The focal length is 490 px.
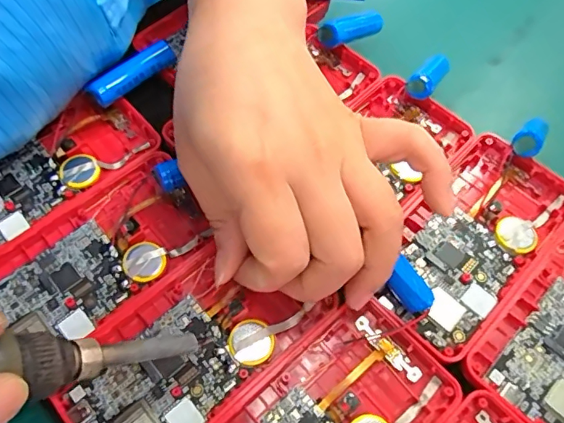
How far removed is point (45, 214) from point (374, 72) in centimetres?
19.7

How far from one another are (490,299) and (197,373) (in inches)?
5.45

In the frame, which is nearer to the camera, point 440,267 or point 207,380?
point 207,380

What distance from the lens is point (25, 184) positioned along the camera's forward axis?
0.803 ft

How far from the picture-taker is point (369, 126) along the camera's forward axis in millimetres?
209

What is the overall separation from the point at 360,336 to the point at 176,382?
0.083m

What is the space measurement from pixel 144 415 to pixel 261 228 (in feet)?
0.303

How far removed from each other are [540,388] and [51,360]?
19.4cm

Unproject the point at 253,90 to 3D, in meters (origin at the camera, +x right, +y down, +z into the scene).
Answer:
(-0.011, -0.046, 0.188)

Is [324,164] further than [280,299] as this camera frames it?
No

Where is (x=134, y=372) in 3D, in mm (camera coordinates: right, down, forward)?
(-63, 69, 204)

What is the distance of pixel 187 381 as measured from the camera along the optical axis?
0.667ft

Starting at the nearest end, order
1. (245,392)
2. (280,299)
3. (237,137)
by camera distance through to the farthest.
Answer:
(237,137)
(245,392)
(280,299)

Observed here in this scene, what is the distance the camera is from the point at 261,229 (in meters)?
0.178

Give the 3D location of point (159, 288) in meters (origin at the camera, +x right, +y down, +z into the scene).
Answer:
(-0.057, 0.036, 0.223)

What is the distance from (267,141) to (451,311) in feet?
0.387

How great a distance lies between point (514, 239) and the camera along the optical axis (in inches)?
9.52

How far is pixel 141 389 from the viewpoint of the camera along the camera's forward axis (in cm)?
20.1

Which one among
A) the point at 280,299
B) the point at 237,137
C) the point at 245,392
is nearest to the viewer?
the point at 237,137

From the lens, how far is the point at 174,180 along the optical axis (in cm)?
23.1

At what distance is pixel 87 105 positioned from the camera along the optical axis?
273 millimetres

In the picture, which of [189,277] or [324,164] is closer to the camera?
[324,164]

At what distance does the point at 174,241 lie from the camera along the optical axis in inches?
9.38
